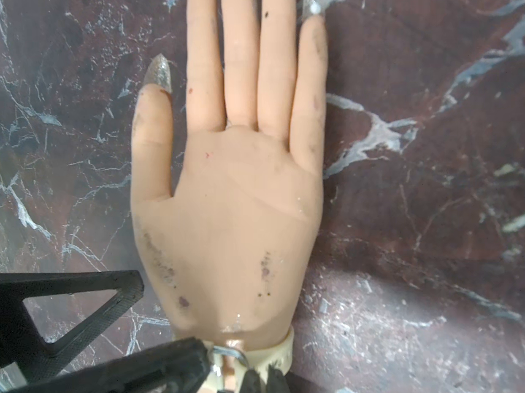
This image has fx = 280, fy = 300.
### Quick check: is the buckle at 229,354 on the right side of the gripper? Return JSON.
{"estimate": false}

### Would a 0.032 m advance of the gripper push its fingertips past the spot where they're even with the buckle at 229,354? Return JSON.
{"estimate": true}

